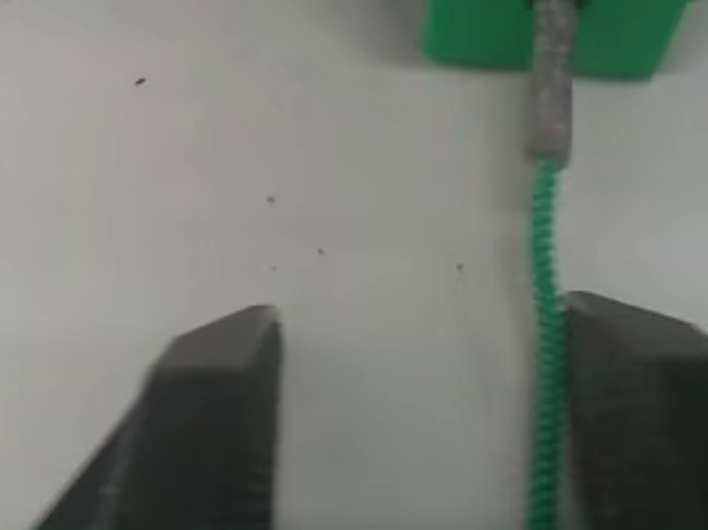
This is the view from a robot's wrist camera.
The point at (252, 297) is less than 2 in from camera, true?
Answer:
nope
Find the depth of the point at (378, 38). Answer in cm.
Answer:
11.8
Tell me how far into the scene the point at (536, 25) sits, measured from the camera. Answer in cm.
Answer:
10.2
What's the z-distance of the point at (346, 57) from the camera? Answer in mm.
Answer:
116
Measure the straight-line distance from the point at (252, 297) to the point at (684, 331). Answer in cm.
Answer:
4.3
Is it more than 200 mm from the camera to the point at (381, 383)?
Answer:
nope
